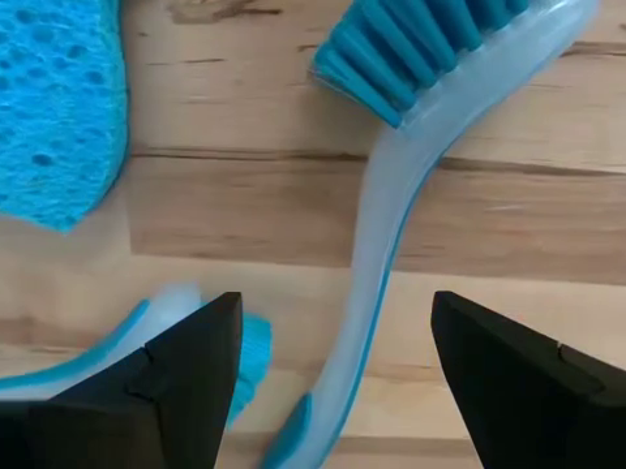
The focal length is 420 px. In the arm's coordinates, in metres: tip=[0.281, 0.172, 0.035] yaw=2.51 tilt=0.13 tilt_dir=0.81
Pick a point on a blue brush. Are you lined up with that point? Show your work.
Blue brush: at (401, 197)
Spot straight below the gripper: (337, 228)
Error right in the image ≈ 0.021 m
Error up in the image ≈ 0.014 m
Image right, in the arm's axes = (cos(yaw), sin(yaw)) = (cos(2.51), sin(2.51)) = (-0.807, 0.590)
Image up, in the arm's axes = (-sin(yaw), cos(yaw)) = (-0.590, -0.807)
Move = error right · image right + error up · image up = 0.021 · (-0.807, 0.590) + 0.014 · (-0.590, -0.807) = (-0.025, 0.001) m
New position = tip + move = (0.281, 0.172) + (-0.025, 0.001) = (0.256, 0.173) m
Distance to move = √((-0.025)² + 0.001²) = 0.025 m
Lined up (within 0.02 m)? 0.025 ≥ 0.02, so no
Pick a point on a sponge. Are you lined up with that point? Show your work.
Sponge: at (3, 98)
Spot straight below the gripper: (337, 228)
Error right in the image ≈ -0.090 m
Error up in the image ≈ 0.047 m
Image right, in the arm's axes = (cos(yaw), sin(yaw)) = (cos(2.51), sin(2.51)) = (-0.807, 0.590)
Image up, in the arm's axes = (-sin(yaw), cos(yaw)) = (-0.590, -0.807)
Move = error right · image right + error up · image up = -0.090 · (-0.807, 0.590) + 0.047 · (-0.590, -0.807) = (0.045, -0.091) m
New position = tip + move = (0.281, 0.172) + (0.045, -0.091) = (0.326, 0.081) m
Distance to move = √(0.045² + (-0.091)²) = 0.102 m
Lined up (within 0.02 m)? 0.102 ≥ 0.02, so no
